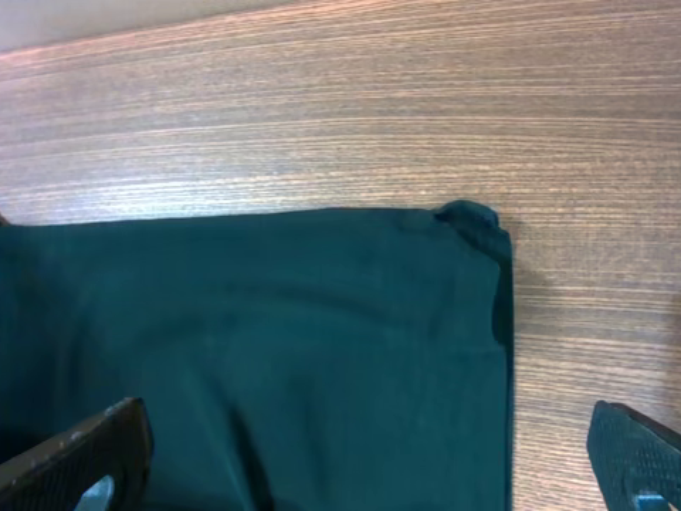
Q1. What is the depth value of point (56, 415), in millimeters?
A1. Roughly 314 mm

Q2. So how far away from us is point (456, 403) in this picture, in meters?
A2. Roughly 0.236 m

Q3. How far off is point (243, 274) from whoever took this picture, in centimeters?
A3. Roughly 29.8 cm

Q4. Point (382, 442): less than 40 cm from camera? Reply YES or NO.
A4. YES

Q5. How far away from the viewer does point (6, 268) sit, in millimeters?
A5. Roughly 363 mm

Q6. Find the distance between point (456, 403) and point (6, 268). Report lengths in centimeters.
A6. Roughly 34.0 cm

